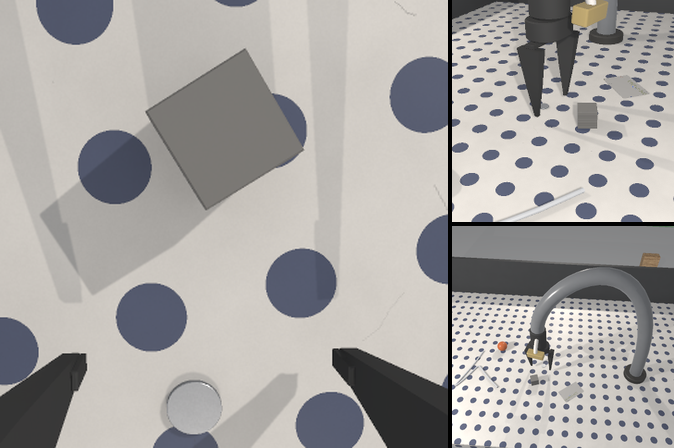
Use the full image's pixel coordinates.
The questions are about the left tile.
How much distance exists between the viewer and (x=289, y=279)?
6.24 inches

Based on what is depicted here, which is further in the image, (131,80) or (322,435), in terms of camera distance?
(322,435)

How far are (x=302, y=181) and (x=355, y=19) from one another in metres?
0.051

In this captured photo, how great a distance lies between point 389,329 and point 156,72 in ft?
0.366

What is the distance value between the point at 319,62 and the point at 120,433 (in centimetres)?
13.6

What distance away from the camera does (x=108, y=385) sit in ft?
0.515

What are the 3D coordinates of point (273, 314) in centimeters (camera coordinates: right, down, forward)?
(1.6, 2.9, 15.9)

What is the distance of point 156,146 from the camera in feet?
0.489

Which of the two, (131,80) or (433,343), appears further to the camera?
(433,343)

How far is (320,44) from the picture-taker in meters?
0.151

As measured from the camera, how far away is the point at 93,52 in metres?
0.144

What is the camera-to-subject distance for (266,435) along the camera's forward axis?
6.47 inches

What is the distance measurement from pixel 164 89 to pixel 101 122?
0.073 feet

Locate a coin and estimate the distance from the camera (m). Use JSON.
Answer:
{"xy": [193, 407], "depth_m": 0.159}

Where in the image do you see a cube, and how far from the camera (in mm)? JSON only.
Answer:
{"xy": [224, 129], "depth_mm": 122}

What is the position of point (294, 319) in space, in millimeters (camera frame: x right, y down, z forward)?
(23, 31, 160)

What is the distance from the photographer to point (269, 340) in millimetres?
160

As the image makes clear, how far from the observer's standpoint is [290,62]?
15.0 centimetres
